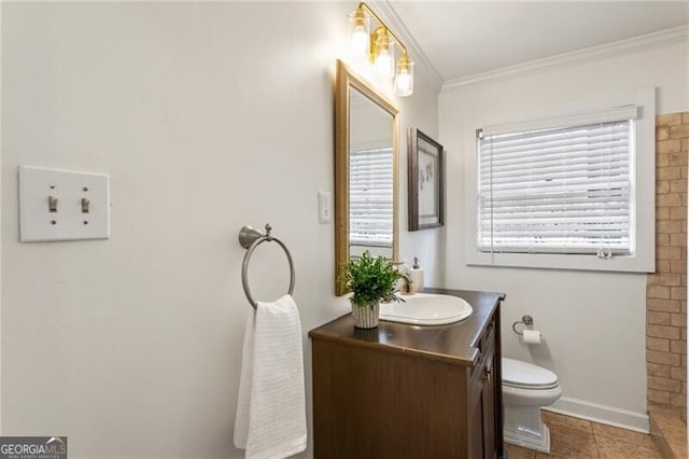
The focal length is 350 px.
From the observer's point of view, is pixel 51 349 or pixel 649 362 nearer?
pixel 51 349

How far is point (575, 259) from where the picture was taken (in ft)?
7.39

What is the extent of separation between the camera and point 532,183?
2385mm

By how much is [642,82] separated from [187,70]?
8.35ft

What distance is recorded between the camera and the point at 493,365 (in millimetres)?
1710

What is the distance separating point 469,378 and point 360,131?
1.01 metres

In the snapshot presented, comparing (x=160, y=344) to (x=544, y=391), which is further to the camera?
(x=544, y=391)

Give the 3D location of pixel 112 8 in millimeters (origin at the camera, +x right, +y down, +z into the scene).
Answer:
(-440, -420, 667)

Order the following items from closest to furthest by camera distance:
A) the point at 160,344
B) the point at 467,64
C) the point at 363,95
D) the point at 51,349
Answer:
the point at 51,349 → the point at 160,344 → the point at 363,95 → the point at 467,64

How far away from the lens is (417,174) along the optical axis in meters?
2.06

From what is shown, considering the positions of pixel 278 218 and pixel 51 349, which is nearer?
pixel 51 349

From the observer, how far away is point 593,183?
2.21 meters

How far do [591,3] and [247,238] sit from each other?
2028mm

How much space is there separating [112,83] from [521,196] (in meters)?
2.41

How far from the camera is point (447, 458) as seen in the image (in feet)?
3.29

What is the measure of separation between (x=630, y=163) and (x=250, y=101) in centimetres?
228

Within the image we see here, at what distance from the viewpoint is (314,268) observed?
126 centimetres

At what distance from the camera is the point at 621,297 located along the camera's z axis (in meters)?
2.16

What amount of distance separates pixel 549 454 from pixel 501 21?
2.34 m

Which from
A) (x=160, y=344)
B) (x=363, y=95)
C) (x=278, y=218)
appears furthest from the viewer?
(x=363, y=95)

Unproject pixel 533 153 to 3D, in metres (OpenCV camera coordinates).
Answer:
(1.28, -0.51, 2.38)

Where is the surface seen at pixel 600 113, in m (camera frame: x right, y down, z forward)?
(1.58, -0.71, 2.17)

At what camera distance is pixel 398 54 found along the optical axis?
1.92 m
